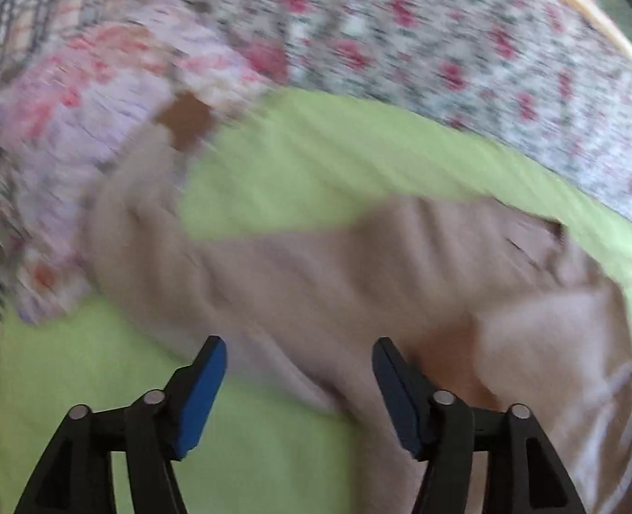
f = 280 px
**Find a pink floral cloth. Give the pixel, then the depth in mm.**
89,143, 178 millimeters

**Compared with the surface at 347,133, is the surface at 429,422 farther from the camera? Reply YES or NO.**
NO.

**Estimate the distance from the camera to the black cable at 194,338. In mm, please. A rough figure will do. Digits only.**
Not visible.

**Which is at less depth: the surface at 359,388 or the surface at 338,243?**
surface at 359,388

